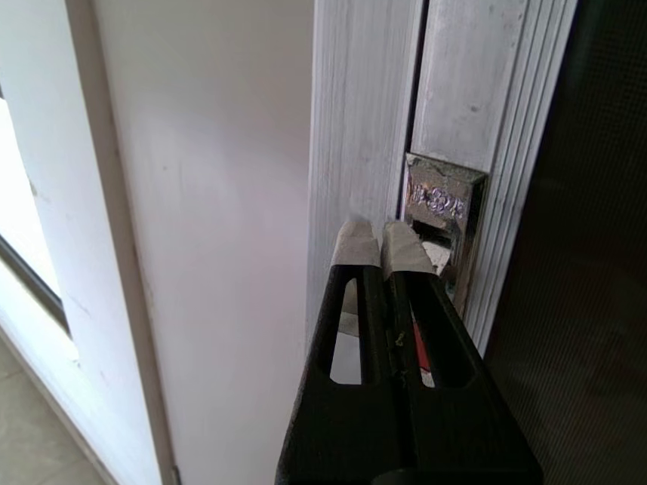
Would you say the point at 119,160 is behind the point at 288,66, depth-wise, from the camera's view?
Yes

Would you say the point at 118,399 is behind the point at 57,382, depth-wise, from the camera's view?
No

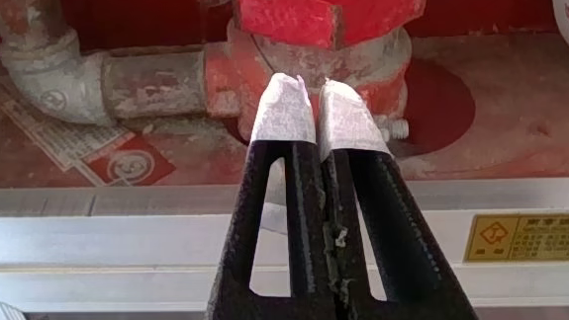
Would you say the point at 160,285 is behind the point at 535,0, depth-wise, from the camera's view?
No

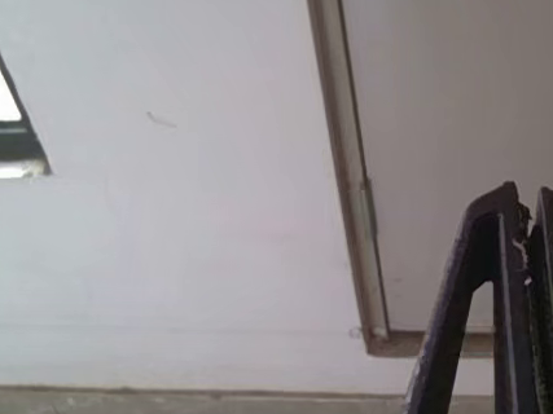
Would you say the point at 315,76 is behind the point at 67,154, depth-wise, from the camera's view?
No

